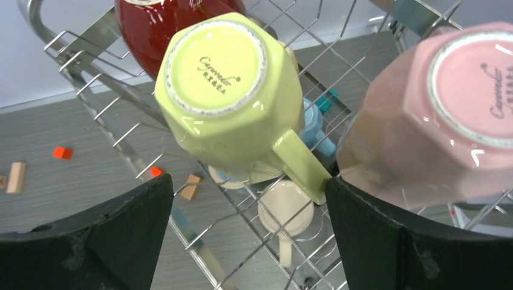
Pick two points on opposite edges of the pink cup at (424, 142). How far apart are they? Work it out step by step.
Actual size ≈ 7.9 cm
Endpoints: (424, 40), (424, 205)
Apparent size = 205 - 40 = 165 px
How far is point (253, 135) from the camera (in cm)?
12.4
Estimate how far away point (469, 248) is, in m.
0.05
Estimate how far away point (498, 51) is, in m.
0.10
